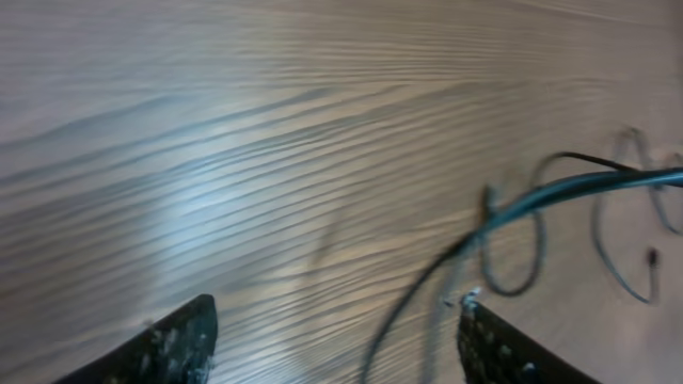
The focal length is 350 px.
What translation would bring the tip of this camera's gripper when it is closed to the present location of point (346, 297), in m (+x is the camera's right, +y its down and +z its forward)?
(0.004, 0.043, 0.159)

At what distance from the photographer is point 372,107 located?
278mm

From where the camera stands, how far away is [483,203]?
337 millimetres

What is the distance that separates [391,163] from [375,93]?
58 mm

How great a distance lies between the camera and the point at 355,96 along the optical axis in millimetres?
270

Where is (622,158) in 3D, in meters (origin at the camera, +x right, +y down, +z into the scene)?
(0.404, -0.050, 0.495)

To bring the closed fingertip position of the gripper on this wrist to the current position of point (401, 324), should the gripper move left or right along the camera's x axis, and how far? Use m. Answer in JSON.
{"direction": "right", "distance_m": 0.049}

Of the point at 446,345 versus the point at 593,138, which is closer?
the point at 446,345

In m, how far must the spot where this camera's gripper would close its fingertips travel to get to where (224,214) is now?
0.14

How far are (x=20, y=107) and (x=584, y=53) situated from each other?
0.58m

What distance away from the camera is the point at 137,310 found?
0.619 ft

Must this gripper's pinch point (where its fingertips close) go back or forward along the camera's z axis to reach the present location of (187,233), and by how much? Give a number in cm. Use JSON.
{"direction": "forward", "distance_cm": 10.9}

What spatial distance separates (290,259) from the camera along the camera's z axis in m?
0.23

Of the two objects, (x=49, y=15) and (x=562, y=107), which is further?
(x=562, y=107)

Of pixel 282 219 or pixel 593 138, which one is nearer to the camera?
pixel 282 219

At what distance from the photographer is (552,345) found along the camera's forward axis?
0.38m

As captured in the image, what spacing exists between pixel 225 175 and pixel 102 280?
86 mm

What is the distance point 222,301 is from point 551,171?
14.91 inches

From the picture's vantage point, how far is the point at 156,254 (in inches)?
7.68

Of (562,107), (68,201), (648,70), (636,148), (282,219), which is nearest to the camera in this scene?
(68,201)

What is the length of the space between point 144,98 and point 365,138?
15.2cm

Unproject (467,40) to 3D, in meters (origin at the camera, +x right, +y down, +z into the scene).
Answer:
(0.124, -0.151, 0.341)

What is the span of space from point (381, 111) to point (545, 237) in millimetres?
251

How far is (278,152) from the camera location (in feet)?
0.77

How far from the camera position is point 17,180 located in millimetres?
167

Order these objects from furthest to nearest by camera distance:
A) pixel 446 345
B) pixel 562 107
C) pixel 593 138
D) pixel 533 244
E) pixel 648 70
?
pixel 648 70, pixel 593 138, pixel 562 107, pixel 533 244, pixel 446 345

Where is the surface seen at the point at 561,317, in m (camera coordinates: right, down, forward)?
(0.251, 0.143, 0.393)
